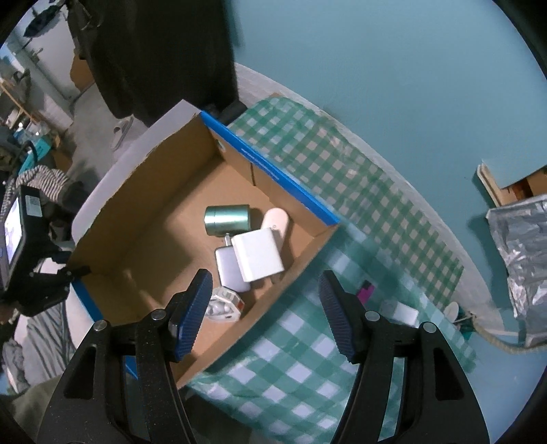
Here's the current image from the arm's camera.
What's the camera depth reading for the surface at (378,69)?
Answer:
The z-distance from the camera to the surface at (378,69) is 0.397 m.
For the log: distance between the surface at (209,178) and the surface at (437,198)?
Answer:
The distance of the surface at (209,178) from the surface at (437,198) is about 0.736 m.
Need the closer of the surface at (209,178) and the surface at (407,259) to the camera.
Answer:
Between the surface at (209,178) and the surface at (407,259), the one closer to the camera is the surface at (209,178).
